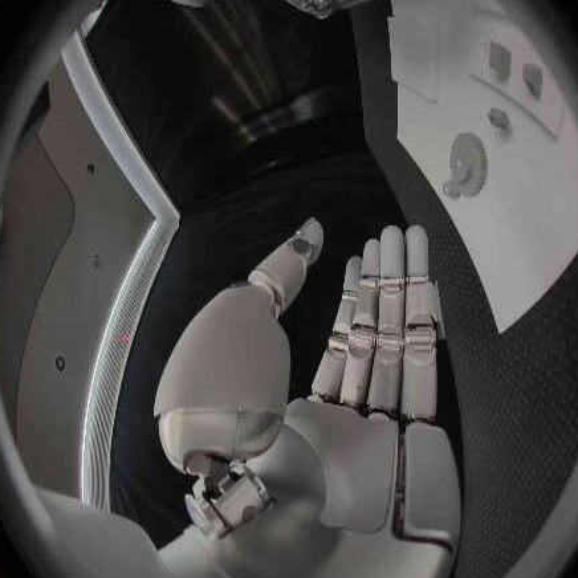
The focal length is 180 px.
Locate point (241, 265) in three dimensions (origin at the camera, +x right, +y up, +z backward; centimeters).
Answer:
(-29.7, 11.8, -112.3)

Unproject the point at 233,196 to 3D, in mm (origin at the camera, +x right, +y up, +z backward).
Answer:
(-512, 680, -1558)

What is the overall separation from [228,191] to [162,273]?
100.0 centimetres

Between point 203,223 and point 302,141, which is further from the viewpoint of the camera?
point 203,223

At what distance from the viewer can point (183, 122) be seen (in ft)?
3.57

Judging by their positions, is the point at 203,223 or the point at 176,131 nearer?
the point at 176,131

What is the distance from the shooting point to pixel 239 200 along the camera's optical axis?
147.6 cm

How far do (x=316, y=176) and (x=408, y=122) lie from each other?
3.246 feet

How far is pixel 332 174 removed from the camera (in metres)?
1.10

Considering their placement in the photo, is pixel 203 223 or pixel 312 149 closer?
pixel 312 149

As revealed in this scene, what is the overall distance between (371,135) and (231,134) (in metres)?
1.11

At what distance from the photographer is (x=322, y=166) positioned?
1.17 m

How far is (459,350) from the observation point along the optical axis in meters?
0.19

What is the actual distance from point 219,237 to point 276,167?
0.65 meters

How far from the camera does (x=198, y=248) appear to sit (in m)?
1.49

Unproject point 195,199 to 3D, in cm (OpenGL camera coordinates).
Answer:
(-105.8, 80.8, -181.1)

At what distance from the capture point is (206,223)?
1613mm

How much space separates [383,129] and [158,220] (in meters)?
2.17

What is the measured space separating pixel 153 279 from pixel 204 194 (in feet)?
3.08

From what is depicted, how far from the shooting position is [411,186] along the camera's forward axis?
29.9 centimetres

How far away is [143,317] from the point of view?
1599 millimetres
